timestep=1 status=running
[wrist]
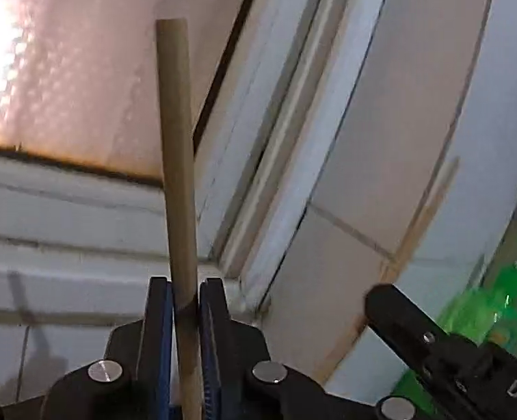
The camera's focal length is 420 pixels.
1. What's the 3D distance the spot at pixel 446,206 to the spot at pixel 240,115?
~183 millimeters
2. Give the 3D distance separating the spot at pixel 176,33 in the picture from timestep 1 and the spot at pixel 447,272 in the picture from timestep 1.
Looks like 357 millimeters.
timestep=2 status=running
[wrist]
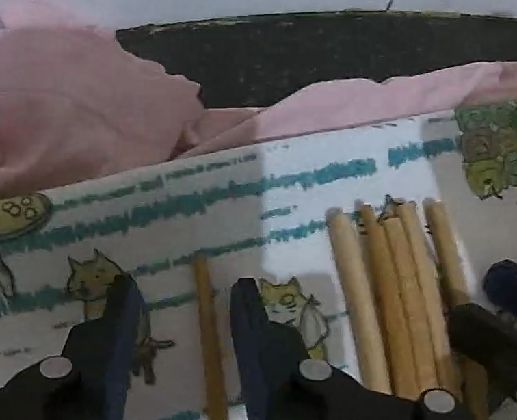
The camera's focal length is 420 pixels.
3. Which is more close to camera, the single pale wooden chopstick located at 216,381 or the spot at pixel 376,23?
Pretty sure it's the single pale wooden chopstick located at 216,381.
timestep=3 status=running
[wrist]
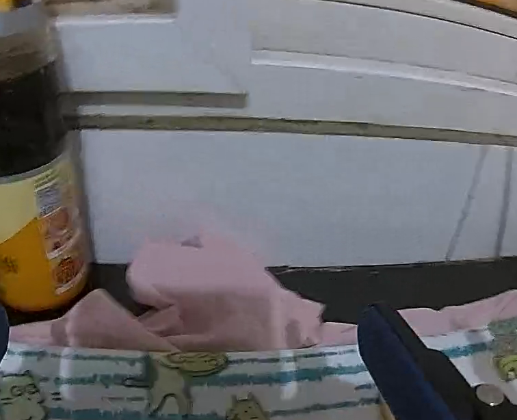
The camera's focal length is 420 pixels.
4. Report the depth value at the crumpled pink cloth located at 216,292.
About 208 millimeters.
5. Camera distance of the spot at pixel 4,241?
The depth is 162 millimeters.
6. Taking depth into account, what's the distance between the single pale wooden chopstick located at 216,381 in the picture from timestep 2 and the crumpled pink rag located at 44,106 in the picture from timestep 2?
Somewhere around 100 millimeters.
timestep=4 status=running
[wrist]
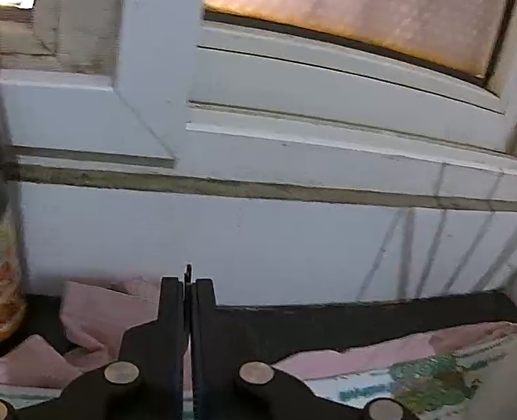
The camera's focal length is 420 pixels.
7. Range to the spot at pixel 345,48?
Its depth is about 286 millimeters.
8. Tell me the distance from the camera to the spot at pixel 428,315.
Estimated at 329 millimeters.
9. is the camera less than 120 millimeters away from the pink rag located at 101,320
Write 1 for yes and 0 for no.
0
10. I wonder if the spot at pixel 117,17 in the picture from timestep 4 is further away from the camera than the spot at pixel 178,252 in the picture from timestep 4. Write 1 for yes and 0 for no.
0
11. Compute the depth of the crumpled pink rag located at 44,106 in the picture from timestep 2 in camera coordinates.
It's about 117 millimeters away.
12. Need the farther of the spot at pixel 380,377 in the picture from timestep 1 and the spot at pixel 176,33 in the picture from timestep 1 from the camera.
The spot at pixel 380,377 in the picture from timestep 1 is further.
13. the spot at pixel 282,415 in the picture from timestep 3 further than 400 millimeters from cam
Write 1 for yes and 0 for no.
0
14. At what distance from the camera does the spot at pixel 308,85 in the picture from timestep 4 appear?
Approximately 279 millimeters.
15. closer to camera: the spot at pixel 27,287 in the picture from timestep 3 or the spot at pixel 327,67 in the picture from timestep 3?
The spot at pixel 27,287 in the picture from timestep 3.
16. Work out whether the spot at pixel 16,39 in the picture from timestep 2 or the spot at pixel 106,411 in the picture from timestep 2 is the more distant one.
the spot at pixel 16,39 in the picture from timestep 2
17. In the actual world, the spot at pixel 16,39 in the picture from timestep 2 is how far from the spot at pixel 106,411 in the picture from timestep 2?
Around 118 millimeters.
